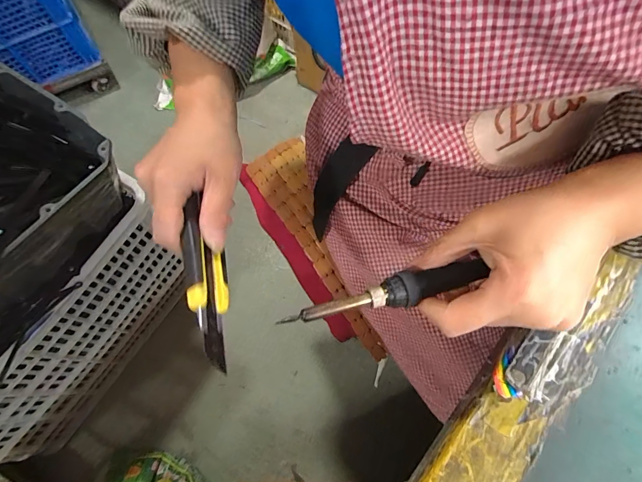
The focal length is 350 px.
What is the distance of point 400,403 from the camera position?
915 mm

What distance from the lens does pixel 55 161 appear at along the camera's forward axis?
1.895 feet

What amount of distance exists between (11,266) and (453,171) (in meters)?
0.573

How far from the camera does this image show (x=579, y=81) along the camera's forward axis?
0.181 m

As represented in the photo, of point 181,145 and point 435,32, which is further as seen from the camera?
point 181,145

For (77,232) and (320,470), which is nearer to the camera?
(77,232)

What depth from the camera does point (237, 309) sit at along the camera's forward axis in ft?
3.131

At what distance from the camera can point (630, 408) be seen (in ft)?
0.786

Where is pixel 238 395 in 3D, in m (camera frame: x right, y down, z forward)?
(-0.205, 0.385, 0.885)

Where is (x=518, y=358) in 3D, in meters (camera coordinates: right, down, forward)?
(0.138, 0.082, 0.247)

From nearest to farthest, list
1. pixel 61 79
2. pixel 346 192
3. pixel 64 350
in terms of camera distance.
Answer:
pixel 346 192
pixel 64 350
pixel 61 79

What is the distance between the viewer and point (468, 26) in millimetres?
166

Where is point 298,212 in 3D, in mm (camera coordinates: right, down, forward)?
(-32, -41, 505)

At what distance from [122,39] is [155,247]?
130.9 centimetres

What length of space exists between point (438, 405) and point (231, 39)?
434 mm

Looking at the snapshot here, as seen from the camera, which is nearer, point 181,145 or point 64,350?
point 181,145

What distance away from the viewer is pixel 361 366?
36.04 inches

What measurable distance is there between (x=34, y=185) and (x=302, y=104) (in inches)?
35.50

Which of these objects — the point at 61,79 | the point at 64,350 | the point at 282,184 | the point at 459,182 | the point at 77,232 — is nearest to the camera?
the point at 459,182

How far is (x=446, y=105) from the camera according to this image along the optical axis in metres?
0.207

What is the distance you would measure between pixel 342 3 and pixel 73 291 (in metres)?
0.622

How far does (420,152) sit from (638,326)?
0.207 m

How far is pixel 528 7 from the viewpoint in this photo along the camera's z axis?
0.498 feet
